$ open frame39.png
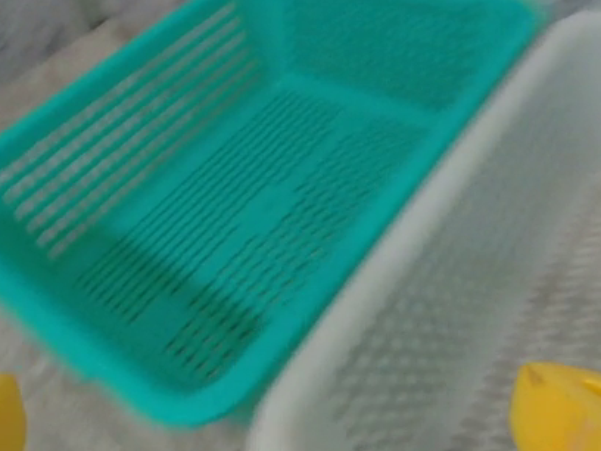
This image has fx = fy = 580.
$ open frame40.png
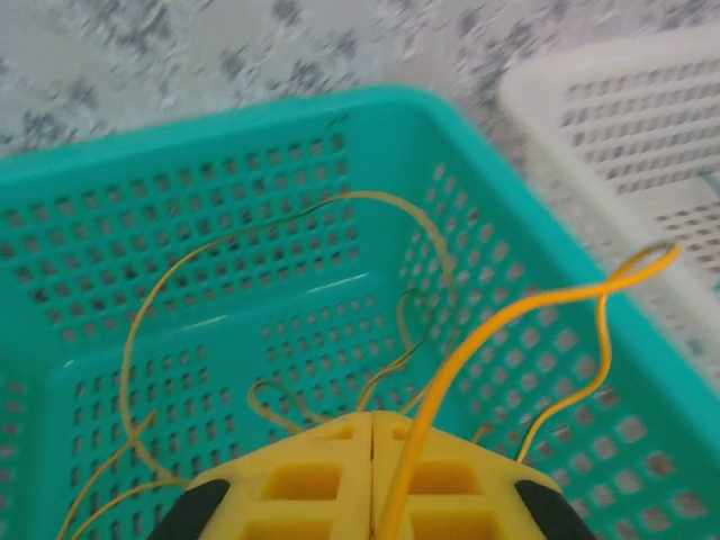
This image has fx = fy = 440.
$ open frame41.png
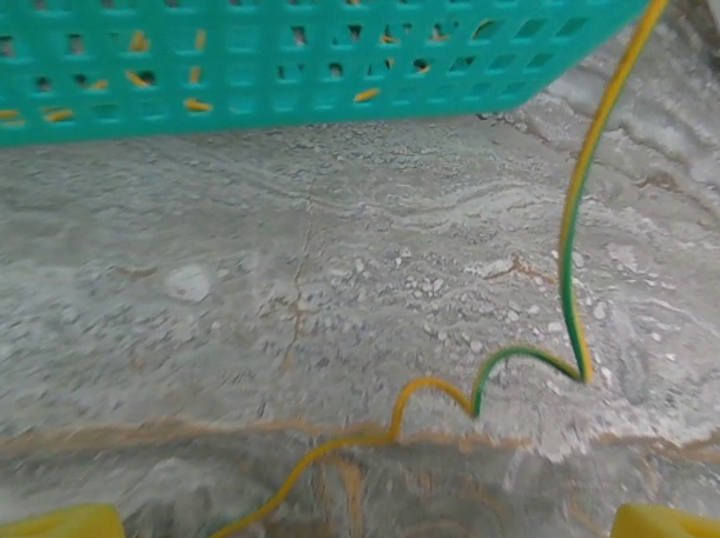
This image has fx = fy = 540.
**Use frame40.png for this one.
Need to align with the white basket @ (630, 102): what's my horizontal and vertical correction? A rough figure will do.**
Right by 15 cm / up by 5 cm

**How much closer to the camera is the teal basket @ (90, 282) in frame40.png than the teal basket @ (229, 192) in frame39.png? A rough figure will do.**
23 cm

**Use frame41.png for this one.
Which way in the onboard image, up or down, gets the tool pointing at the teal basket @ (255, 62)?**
Up

